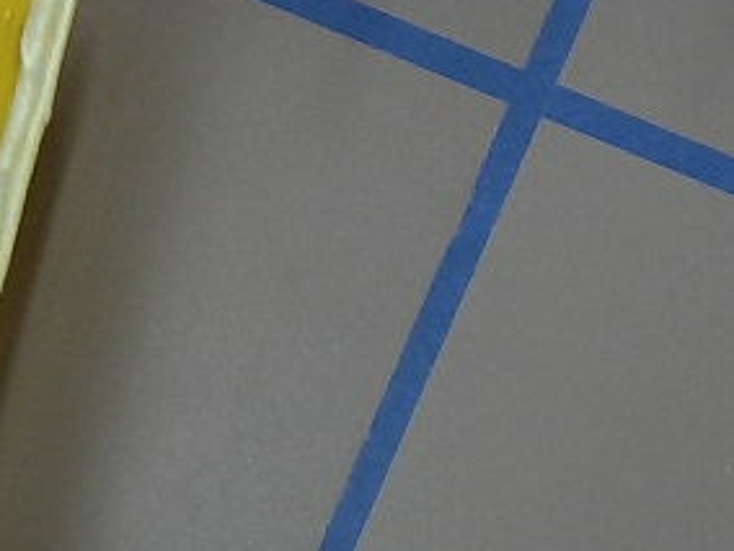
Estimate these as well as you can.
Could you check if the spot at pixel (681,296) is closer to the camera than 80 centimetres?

Yes.

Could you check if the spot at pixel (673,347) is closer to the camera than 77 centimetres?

Yes.

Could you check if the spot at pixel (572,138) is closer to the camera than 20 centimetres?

No.

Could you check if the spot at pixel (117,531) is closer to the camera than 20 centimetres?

No.

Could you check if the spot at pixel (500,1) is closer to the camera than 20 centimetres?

No.

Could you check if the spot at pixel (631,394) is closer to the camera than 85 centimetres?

Yes.

